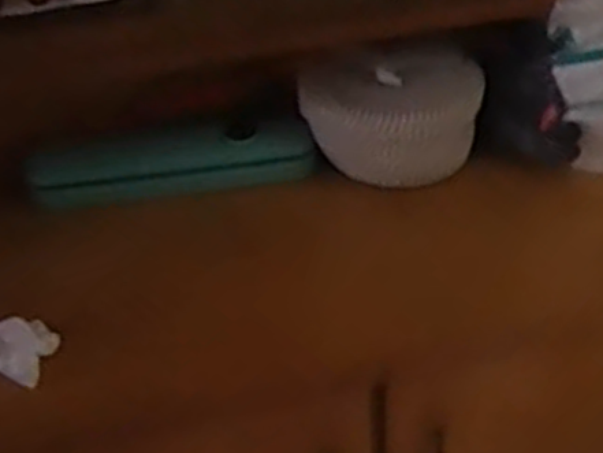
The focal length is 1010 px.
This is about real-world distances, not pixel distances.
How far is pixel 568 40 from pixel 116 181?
509mm

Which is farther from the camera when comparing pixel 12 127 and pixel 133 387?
pixel 12 127

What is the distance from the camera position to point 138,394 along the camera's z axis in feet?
2.987

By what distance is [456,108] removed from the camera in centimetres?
109.2

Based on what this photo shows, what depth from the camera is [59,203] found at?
1.156m

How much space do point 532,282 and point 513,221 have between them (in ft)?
0.248

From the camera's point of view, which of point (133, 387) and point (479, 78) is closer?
point (133, 387)

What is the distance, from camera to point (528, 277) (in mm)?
989

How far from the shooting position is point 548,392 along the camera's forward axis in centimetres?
99.5

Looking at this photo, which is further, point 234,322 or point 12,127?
point 12,127

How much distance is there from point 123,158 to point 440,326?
415 millimetres

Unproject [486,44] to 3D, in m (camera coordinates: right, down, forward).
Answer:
(0.194, -0.191, 1.058)

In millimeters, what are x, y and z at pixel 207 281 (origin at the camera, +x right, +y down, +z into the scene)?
(-83, 49, 918)

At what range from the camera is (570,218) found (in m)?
1.053

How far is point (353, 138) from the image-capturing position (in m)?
1.109

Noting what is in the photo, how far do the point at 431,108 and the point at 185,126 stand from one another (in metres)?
0.268

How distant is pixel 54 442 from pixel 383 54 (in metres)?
0.501

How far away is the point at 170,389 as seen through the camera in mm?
910

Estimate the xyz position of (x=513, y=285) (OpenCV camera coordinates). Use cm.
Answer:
(20.7, 5.7, 97.6)

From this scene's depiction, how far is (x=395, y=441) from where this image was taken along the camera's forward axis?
3.276 feet

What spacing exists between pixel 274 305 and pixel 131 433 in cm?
17.3
